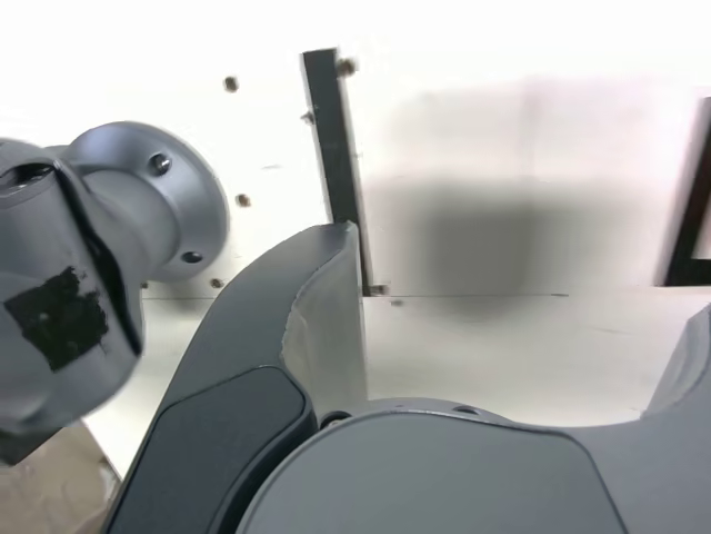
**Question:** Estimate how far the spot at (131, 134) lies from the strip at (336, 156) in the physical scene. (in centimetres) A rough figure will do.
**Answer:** 12

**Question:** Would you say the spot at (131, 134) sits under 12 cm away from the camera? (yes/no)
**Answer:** No.

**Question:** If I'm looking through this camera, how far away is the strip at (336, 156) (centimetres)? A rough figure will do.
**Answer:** 24

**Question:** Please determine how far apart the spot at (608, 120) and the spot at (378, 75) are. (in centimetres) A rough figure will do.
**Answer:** 12

